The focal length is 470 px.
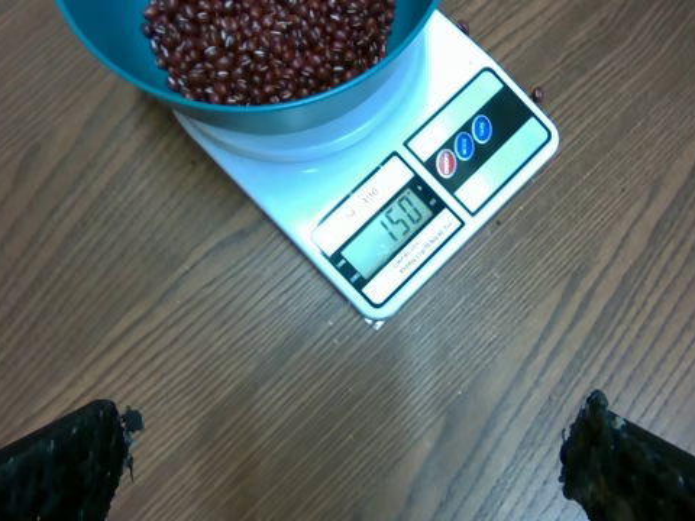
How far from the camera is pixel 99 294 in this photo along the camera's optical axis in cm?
26.9

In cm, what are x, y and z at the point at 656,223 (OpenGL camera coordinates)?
(18.0, 2.2, -26.9)

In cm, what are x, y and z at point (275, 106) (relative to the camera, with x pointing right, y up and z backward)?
(-2.6, 5.7, -17.5)

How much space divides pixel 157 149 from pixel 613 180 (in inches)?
10.69

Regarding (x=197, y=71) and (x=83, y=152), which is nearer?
(x=197, y=71)

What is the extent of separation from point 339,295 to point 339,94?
0.119 metres

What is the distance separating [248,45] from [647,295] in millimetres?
255

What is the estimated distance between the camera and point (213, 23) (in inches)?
9.21

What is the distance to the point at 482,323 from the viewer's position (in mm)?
262

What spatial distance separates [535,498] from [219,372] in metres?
0.183

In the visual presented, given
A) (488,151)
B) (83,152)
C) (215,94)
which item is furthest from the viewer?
(83,152)

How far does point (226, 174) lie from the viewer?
262 millimetres

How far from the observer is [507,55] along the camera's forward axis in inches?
11.31

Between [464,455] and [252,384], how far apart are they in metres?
0.121

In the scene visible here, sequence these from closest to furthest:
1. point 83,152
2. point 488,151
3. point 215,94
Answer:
point 215,94
point 488,151
point 83,152

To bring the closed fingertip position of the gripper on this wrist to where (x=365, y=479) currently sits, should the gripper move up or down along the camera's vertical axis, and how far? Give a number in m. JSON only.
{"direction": "down", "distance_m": 0.083}

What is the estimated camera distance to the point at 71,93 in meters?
0.288

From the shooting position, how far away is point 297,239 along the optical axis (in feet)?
0.825

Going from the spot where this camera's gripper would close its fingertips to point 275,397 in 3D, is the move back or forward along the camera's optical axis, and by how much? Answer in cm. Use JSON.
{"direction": "forward", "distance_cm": 16.3}

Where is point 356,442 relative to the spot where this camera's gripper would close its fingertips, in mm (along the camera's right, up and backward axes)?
(4, -64, -158)

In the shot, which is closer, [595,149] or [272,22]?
[272,22]

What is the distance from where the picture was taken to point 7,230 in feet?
0.904

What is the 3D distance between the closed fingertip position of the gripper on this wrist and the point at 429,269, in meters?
0.166

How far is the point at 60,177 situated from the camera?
280 millimetres

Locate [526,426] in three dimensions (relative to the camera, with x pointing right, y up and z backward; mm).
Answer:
(97, -90, -253)

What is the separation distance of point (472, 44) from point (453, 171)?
0.249ft
